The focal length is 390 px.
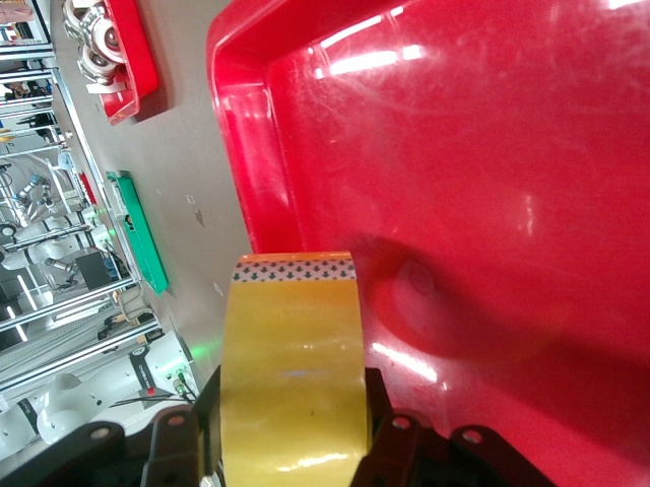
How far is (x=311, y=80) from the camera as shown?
0.664 ft

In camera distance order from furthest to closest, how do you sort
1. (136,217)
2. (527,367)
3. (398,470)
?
(136,217), (527,367), (398,470)

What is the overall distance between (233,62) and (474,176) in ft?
0.510

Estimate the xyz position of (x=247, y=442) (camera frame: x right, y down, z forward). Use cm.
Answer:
(-2.8, 7.0, 13.8)

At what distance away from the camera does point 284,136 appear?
24.6cm

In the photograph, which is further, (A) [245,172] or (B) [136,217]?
(B) [136,217]

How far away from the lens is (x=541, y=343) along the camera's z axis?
143 mm

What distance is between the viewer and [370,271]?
22.1cm

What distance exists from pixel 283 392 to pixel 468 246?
9.1 centimetres

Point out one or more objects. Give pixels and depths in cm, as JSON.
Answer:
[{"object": "tape", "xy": [295, 344], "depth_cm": 15.2}, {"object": "glossy tray floor", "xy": [488, 153], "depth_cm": 13.5}]

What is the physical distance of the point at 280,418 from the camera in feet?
0.464

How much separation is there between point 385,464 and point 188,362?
3.897 ft

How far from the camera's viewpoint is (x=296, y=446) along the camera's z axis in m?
0.139

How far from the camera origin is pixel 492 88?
12.5cm

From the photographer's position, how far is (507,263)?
0.144 meters

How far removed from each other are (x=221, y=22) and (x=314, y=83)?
0.182ft

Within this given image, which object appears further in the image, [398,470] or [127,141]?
[127,141]

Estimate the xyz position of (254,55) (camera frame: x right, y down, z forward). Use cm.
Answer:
(-4.0, -10.5, 21.6)
